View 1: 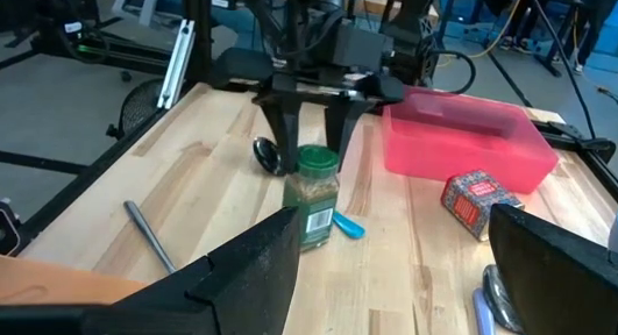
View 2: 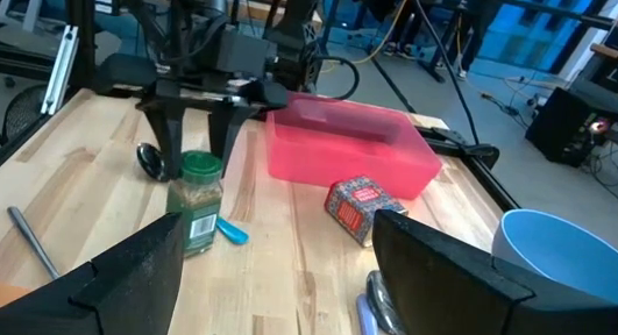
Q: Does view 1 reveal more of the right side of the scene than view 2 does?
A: no
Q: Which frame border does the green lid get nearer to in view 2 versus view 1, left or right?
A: left
